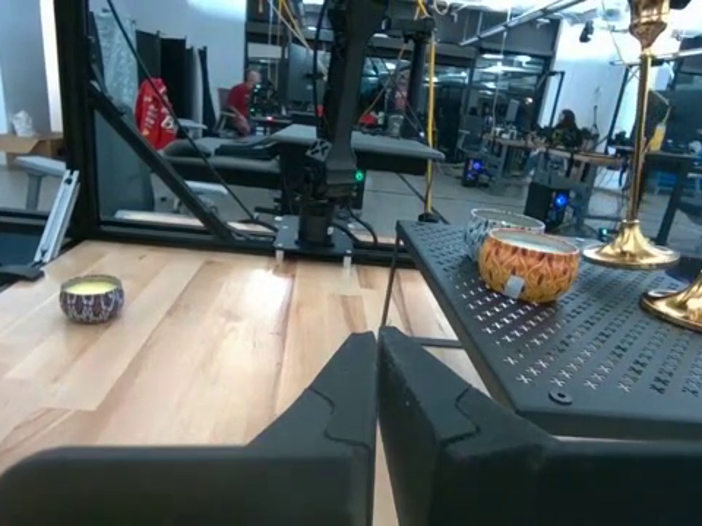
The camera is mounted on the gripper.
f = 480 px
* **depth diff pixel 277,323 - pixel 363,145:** -70.8 cm
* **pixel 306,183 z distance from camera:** 72.7 cm
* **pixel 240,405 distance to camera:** 38.9 cm
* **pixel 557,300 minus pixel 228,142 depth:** -106.2 cm
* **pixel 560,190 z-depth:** 362.0 cm
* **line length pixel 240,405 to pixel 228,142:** 113.0 cm
